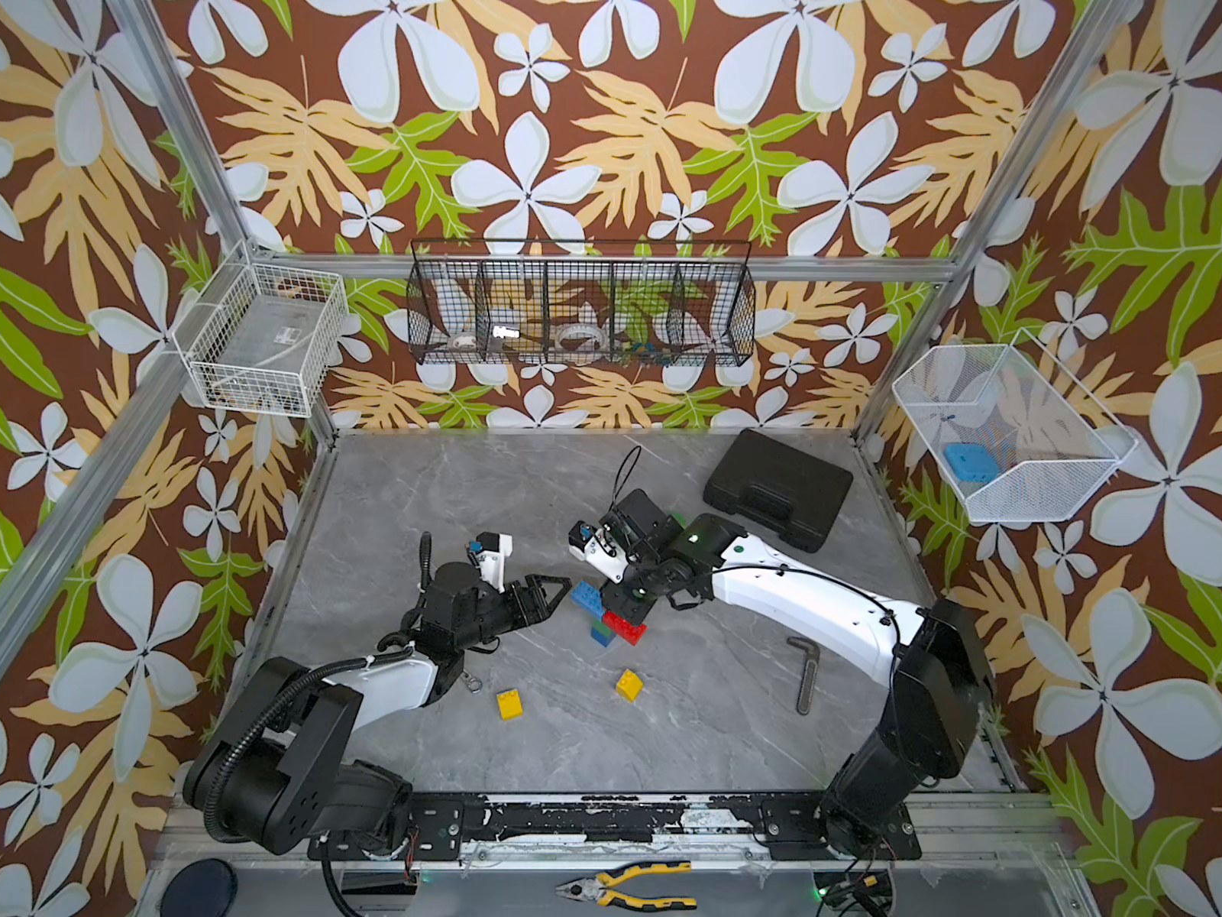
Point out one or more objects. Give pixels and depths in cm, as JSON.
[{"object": "yellow square brick", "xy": [510, 702], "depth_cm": 84.6}, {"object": "yellow square brick", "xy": [630, 685], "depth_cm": 86.8}, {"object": "black wire basket", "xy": [690, 304], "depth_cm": 99.0}, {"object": "black plastic tool case", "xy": [761, 474], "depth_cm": 110.4}, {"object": "blue object in basket", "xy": [972, 463], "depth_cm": 82.5}]
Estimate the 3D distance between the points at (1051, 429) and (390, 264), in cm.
102.3
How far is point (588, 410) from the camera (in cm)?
123.6
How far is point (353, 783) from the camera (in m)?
0.569
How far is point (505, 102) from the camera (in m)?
0.772
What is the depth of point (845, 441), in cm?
124.0
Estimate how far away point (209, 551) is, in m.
0.859
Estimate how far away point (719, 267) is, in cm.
93.3
